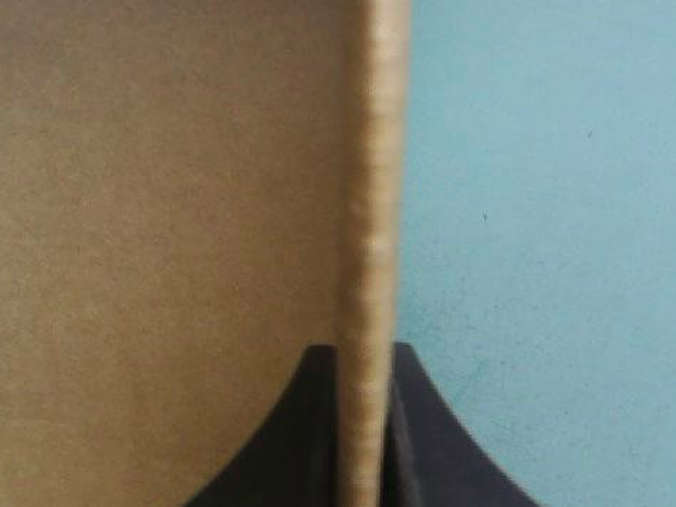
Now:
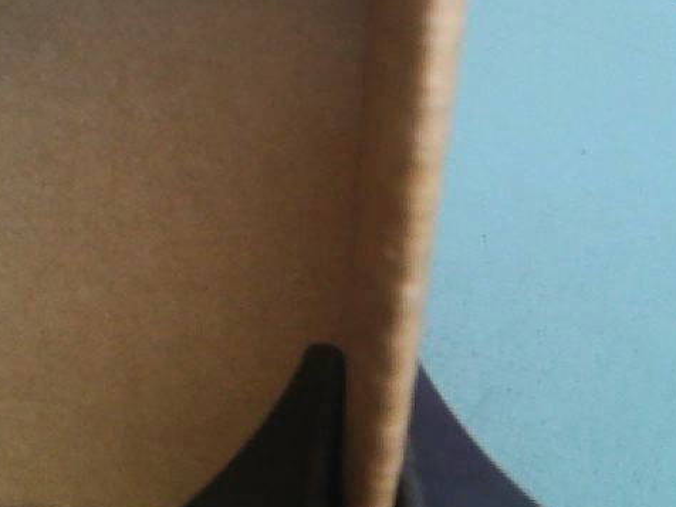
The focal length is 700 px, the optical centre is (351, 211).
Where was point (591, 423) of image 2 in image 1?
[586, 398]
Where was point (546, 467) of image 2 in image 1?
[538, 440]
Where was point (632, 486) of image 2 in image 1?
[627, 461]
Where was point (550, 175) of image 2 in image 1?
[551, 157]
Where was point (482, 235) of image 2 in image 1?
[481, 215]
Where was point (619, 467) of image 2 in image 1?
[614, 442]
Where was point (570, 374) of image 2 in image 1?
[565, 350]
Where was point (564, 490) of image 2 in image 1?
[556, 462]
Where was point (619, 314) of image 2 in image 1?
[619, 292]
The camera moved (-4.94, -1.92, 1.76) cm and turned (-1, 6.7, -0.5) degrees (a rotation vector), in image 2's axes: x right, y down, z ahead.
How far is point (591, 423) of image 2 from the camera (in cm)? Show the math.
Same point in image 1: (586, 398)
Lens distortion: small
Corrected for the turn = (586, 398) rotated by (1, -6.7, 0.5) degrees = (496, 381)
Disparity in x = 496 - 591 = -95 px
Pixels from centre = 496 - 351 = 145 px
Depth = (focal length × move right - pixels from centre × move ahead) / disparity = (700 × (-4.94) - 145 × 1.76) / (-95) = (-3458 - 255.2) / (-95) = -3713.2 / (-95) = 39.1 cm
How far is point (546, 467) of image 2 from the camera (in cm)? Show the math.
Same point in image 1: (538, 440)
Lens distortion: small
Corrected for the turn = (538, 440) rotated by (1, -6.7, 0.5) degrees = (450, 423)
Disparity in x = 450 - 546 = -96 px
Pixels from centre = 450 - 351 = 99 px
Depth = (focal length × move right - pixels from centre × move ahead) / disparity = (700 × (-4.94) - 99 × 1.76) / (-96) = (-3458 - 174.24) / (-96) = -3632.24 / (-96) = 37.8 cm
